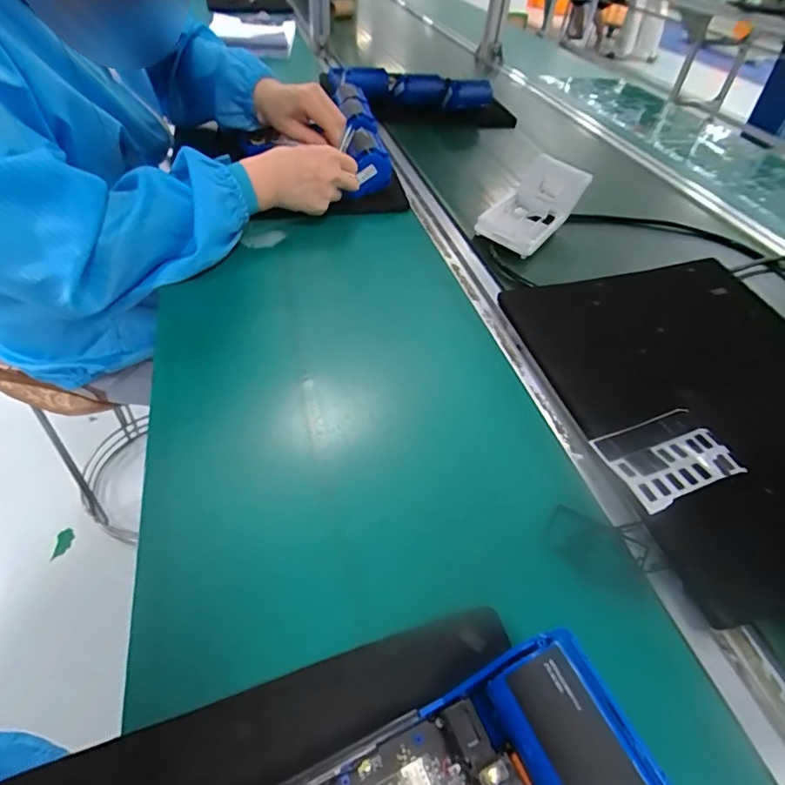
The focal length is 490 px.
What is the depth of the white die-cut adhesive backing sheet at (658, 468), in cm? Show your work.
Edge pixels: (589, 442), (746, 472)
Physical size ≈ 11.8 cm
Apparent size = √((746 − 589)² + (472 − 442)²) = 160 px
Depth = focal length × physical size / apparent size = 490 × 11.8 / 160 = 36.1 cm
